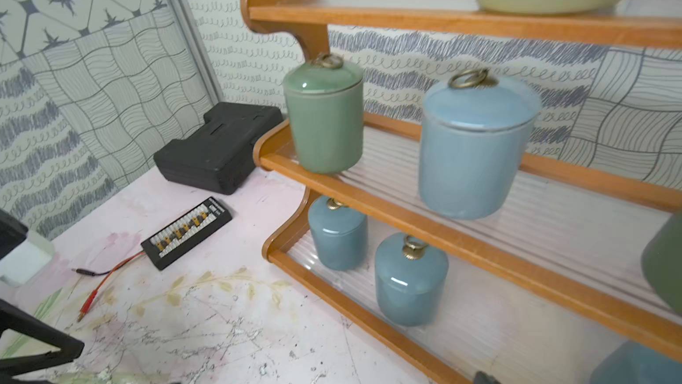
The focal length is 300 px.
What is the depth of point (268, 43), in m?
0.64
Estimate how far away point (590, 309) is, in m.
0.19
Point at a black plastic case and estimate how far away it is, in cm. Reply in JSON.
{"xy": [206, 161], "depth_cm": 55.7}
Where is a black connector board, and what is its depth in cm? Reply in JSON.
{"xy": [191, 228], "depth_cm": 51.0}
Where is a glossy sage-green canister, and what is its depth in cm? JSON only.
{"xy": [323, 85], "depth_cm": 26.5}
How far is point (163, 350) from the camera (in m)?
0.39
